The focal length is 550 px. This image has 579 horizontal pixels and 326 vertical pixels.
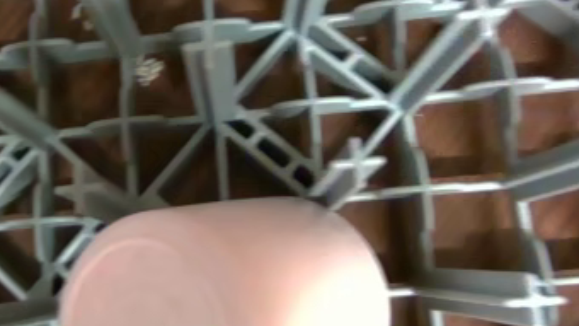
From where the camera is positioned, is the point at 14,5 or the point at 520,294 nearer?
the point at 520,294

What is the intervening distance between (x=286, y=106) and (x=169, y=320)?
4.60 inches

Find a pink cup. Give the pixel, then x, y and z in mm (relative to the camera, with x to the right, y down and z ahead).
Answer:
(225,284), at (-15, 27, 124)

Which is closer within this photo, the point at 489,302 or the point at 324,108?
the point at 489,302

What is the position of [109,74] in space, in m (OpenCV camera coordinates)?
(-0.079, -0.039, 0.234)

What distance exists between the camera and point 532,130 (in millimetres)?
250

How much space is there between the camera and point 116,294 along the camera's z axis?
0.421ft

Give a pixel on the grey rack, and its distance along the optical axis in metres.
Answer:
[208, 96], 0.194 metres

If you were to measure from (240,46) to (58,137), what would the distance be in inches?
3.41

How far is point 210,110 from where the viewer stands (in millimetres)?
210

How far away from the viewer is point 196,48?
159 millimetres

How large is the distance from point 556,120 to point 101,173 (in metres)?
0.19

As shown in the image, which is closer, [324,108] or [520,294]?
[520,294]

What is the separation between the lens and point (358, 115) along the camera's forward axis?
23.6 centimetres

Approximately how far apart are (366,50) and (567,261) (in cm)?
11.5

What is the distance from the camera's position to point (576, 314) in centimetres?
23.4

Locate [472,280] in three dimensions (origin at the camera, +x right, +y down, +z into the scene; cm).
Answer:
(5.5, 3.6, 18.2)

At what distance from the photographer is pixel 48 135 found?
0.21 metres

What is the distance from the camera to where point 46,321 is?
18.6cm
